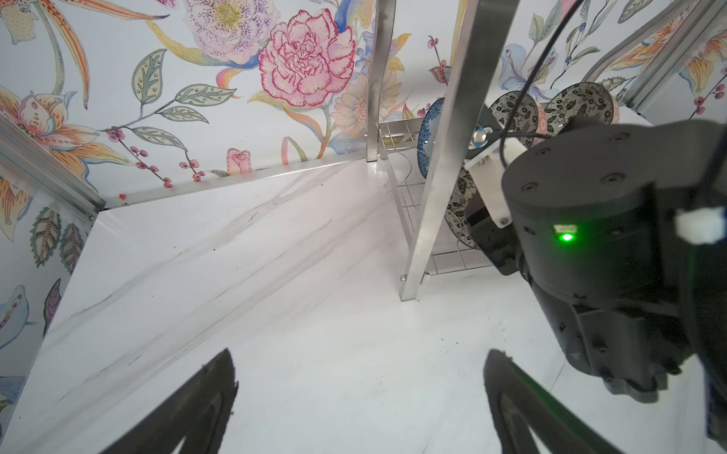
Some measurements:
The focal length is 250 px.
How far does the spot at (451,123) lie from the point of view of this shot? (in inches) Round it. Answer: 6 in
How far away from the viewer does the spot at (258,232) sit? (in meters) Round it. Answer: 0.42 m
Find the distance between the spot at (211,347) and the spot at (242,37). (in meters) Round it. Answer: 0.40 m
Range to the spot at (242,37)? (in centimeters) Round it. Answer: 37 cm
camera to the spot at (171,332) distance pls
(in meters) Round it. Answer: 0.33 m
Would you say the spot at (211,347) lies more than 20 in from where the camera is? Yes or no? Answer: no
